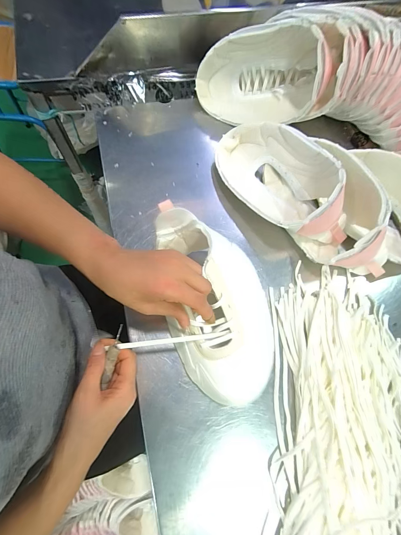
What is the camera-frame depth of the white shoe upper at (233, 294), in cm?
33.2
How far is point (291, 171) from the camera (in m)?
0.376
